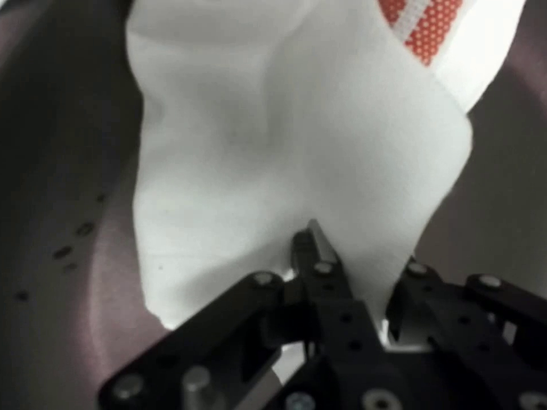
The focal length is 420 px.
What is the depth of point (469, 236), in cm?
20.1
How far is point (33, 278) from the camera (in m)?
0.155
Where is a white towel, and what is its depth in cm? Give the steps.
Location: (305, 124)
Edges: (139, 164), (464, 164)
Apparent size = 464 - 139 = 325 px
Physical size: about 10.6 cm
Distance from the camera = focal length * physical size / apparent size = 420 * 10.6 / 325 = 13.7 cm
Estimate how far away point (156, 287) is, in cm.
15.9
